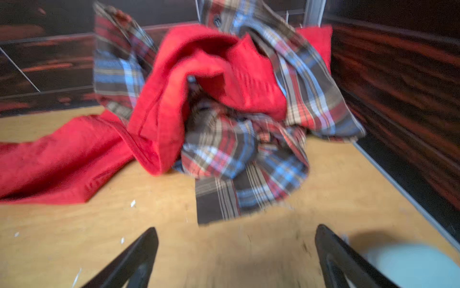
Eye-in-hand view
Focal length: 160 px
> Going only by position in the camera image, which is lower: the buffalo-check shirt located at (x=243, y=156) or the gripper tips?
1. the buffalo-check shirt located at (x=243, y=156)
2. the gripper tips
2
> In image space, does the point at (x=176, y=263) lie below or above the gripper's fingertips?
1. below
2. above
1
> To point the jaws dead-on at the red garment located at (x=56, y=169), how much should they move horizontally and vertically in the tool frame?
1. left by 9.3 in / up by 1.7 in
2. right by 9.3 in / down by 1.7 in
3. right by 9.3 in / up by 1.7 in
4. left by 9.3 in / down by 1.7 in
4
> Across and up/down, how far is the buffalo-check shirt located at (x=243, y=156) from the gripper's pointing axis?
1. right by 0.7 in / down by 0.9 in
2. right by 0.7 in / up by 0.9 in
1
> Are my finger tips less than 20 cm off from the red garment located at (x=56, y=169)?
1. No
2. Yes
1
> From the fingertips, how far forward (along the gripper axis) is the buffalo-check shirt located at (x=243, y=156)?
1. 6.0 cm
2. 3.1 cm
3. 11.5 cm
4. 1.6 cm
3
